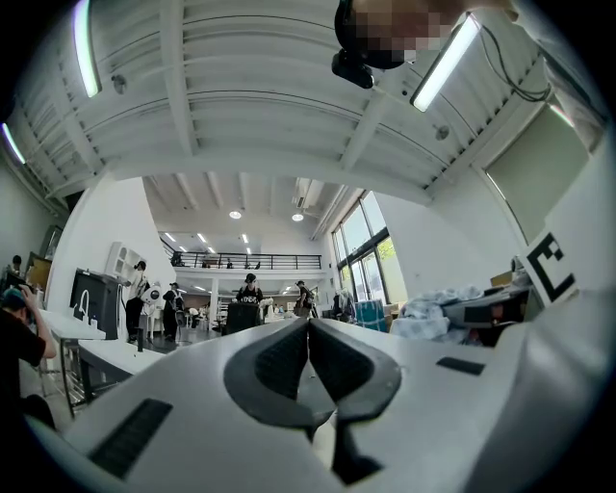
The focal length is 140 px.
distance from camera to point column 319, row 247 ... 7772 mm
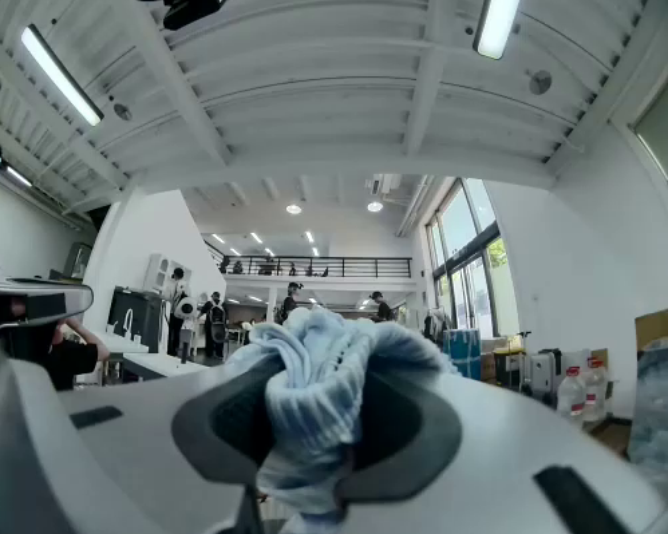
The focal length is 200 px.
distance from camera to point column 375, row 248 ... 7512 mm
